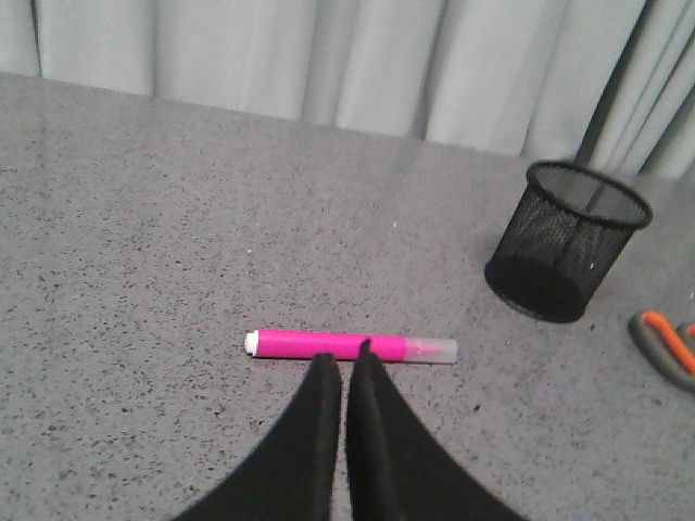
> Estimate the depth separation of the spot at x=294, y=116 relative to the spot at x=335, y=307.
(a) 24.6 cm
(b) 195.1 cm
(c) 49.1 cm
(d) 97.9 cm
a
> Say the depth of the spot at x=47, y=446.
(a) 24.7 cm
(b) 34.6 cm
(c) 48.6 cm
a
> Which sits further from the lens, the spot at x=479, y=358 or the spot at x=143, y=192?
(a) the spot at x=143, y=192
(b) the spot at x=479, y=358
a
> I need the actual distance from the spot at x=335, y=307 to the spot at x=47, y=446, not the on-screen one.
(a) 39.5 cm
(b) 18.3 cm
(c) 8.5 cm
b
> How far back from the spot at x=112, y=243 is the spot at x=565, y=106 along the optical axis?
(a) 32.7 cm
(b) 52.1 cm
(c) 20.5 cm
a
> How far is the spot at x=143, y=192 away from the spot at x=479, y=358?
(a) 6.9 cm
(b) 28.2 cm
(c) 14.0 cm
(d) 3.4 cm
b
